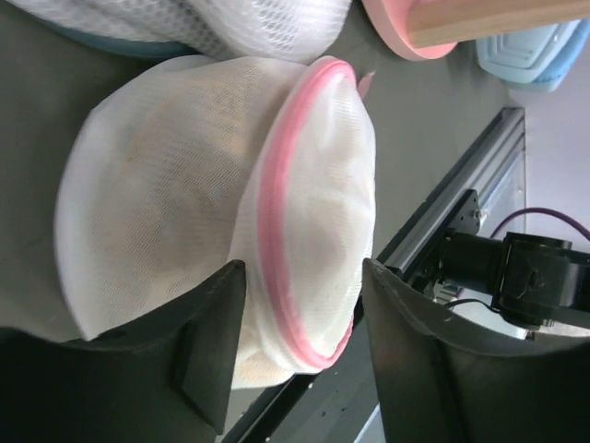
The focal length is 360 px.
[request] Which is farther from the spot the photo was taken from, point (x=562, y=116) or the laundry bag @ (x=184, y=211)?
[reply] Point (x=562, y=116) is deeper.
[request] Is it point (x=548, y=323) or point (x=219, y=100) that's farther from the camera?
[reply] Point (x=548, y=323) is further away.
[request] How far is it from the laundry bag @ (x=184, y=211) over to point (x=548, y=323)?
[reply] Estimated: 34.8 centimetres.
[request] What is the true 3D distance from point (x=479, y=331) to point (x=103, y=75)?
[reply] That's roughly 17.4 centimetres.
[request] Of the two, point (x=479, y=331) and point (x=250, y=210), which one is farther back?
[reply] Point (x=250, y=210) sits farther back.
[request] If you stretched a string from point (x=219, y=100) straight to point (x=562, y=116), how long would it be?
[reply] 61.8 centimetres
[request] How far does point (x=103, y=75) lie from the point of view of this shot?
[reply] That's 15.8 centimetres.
